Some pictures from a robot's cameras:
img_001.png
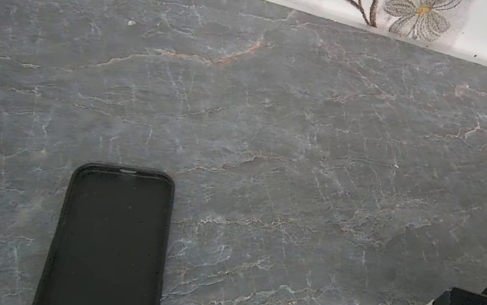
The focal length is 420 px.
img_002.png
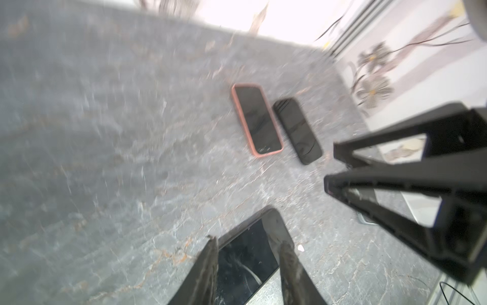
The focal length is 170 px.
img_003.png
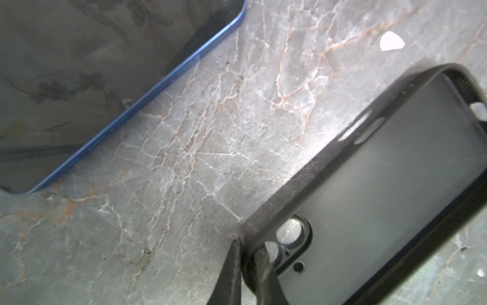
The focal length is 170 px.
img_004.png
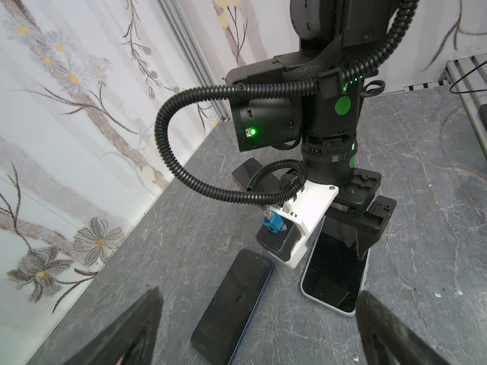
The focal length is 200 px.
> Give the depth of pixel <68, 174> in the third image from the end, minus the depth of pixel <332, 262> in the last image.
-3.4in
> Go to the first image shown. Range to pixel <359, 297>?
13.0in
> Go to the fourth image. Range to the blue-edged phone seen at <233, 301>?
12.1in
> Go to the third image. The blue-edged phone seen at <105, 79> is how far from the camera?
3.1in
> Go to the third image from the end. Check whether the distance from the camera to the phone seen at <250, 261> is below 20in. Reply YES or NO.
YES
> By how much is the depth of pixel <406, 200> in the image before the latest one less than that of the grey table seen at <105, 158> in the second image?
4.7in
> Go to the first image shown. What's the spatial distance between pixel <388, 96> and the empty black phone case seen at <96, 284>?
13.6in
